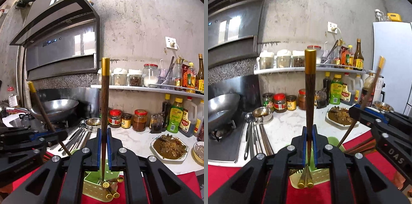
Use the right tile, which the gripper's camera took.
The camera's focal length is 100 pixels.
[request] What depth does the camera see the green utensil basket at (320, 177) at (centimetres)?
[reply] 19.6 centimetres
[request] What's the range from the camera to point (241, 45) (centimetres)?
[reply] 38.6 centimetres
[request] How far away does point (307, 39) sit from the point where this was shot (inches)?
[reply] 21.9 inches
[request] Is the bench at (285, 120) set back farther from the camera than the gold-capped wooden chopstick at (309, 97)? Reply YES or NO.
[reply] YES
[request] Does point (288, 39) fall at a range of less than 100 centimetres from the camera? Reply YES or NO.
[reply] YES
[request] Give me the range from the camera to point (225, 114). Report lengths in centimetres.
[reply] 28.2 centimetres
